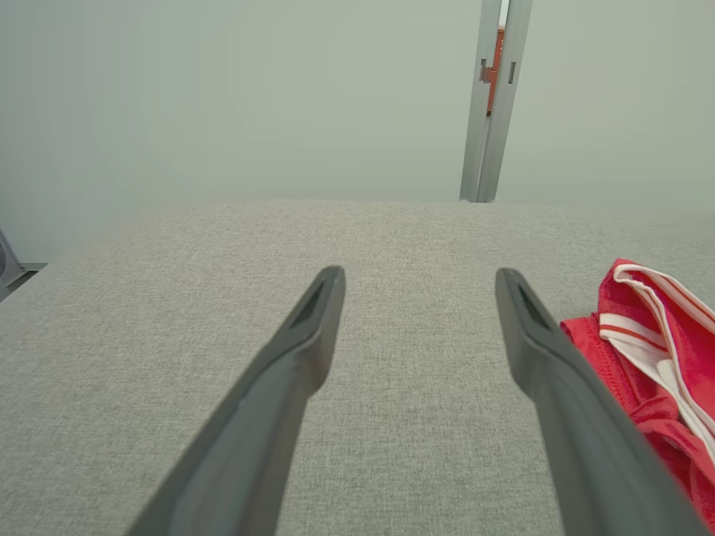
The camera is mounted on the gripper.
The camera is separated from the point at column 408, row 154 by 715 mm.
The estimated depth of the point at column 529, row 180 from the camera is 723 mm.
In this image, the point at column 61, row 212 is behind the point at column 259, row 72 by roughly 181 mm.
